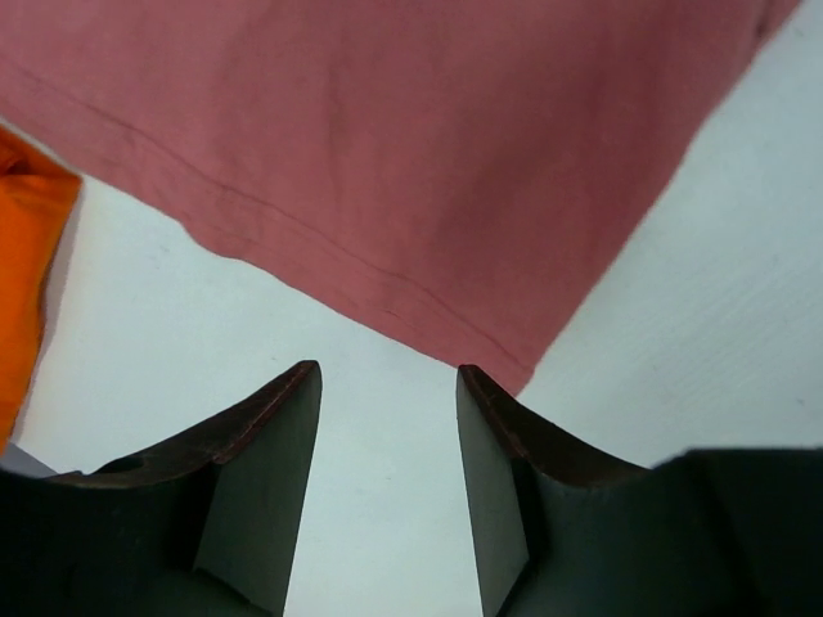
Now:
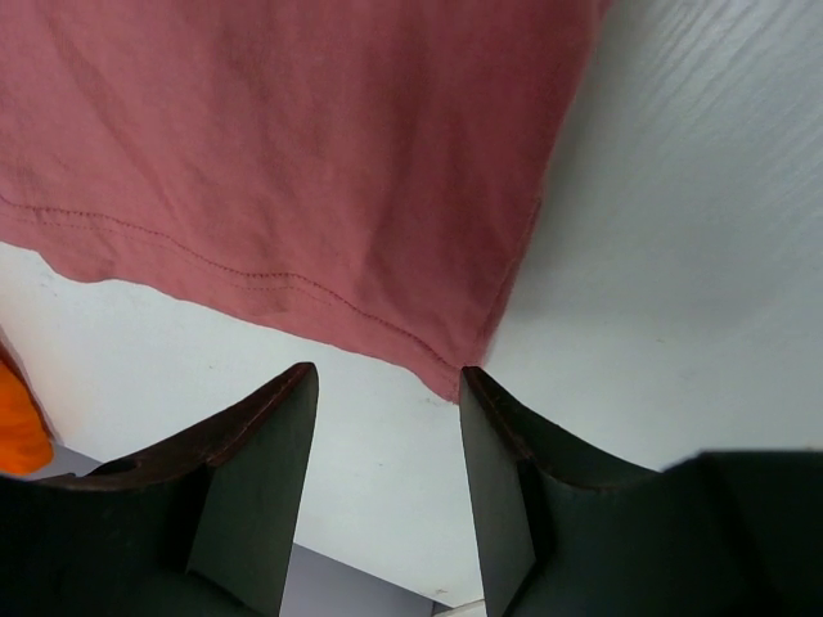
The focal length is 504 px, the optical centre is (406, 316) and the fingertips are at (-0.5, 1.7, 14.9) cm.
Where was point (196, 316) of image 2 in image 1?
[294, 307]
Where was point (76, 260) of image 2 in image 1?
[226, 235]
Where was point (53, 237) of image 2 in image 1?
[221, 211]
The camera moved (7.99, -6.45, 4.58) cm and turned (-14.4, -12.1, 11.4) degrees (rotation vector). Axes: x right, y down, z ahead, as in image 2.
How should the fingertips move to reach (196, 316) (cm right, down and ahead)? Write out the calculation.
In image 1: (294, 307)
Lens distortion: small
Without the rotation = (294, 307) rotated by (14.4, 12.1, -11.4) degrees = (388, 191)
Parallax in x = 388 - 196 = 192 px
Pixels from centre = 388 - 406 = -18 px
Depth = (focal length * move right - pixels from centre * move ahead) / parallax = (504 * 7.99 - (-18) * 4.58) / 192 = (4026.96 - (-82.44)) / 192 = 4109.4 / 192 = 21.4 cm
Right of the camera = (x - centre x) * depth / focal length = (196 - 406) * 21.4 / 504 = -8.9 cm
Down from the camera = (y - centre y) * depth / focal length = (316 - 316) * 21.4 / 504 = 0.0 cm
Offset = (right, down, depth) - fingertips = (-8.9, 0.0, 21.4) - (-0.5, 1.7, 14.9) = (-8.4, -1.7, 6.5) cm
Between the fingers? no
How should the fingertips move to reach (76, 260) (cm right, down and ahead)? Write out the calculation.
In image 1: (226, 235)
Lens distortion: small
Without the rotation = (226, 235) rotated by (14.4, 12.1, -11.4) degrees = (306, 134)
Parallax in x = 306 - 76 = 230 px
Pixels from centre = 306 - 406 = -100 px
Depth = (focal length * move right - pixels from centre * move ahead) / parallax = (504 * 7.99 - (-100) * 4.58) / 230 = (4026.96 - (-458)) / 230 = 4484.96 / 230 = 19.5 cm
Right of the camera ≈ -13.0 cm
Down from the camera ≈ -2.2 cm
Offset = (right, down, depth) - fingertips = (-13.0, -2.2, 19.5) - (-0.5, 1.7, 14.9) = (-12.5, -3.9, 4.6) cm
Between the fingers? no
